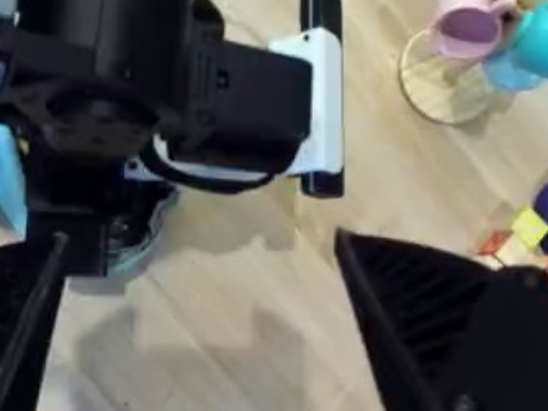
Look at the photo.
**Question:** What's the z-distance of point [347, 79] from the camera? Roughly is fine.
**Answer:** Somewhere near 24 inches.

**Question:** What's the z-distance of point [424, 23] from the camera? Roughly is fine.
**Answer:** Somewhere near 25 inches.

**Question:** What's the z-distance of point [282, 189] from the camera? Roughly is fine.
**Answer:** Somewhere near 22 inches.

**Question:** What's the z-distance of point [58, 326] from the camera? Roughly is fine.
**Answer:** Somewhere near 19 inches.

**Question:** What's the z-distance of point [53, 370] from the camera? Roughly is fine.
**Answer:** Somewhere near 19 inches.

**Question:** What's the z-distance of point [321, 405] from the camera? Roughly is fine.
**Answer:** Somewhere near 21 inches.

